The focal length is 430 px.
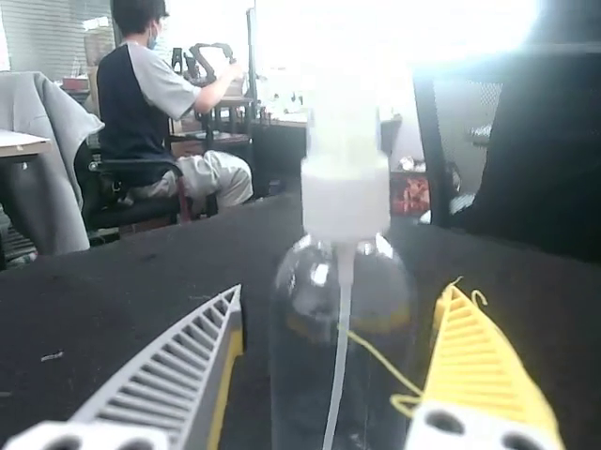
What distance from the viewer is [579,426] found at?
19.5 centimetres

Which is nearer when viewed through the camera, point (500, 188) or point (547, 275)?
point (547, 275)

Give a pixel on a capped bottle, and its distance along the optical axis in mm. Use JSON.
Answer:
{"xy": [309, 376], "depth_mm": 112}

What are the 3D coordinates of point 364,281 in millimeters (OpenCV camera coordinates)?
(19, 15, 105)

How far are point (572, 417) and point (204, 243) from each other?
1.020ft

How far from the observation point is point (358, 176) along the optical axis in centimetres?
9.7

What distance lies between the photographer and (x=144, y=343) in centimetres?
25.3

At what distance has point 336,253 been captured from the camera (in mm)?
104

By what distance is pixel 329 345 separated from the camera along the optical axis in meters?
0.11

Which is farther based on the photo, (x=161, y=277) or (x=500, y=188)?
(x=500, y=188)

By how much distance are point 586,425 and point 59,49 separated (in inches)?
116.67

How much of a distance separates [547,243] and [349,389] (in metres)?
0.53

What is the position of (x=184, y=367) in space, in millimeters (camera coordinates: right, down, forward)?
(-23, 32, 93)

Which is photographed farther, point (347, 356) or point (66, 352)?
point (66, 352)

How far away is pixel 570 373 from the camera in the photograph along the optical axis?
0.758ft

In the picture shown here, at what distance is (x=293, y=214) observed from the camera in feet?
1.66

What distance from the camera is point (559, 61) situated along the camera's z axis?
0.44m

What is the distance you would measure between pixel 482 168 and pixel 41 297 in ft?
1.84
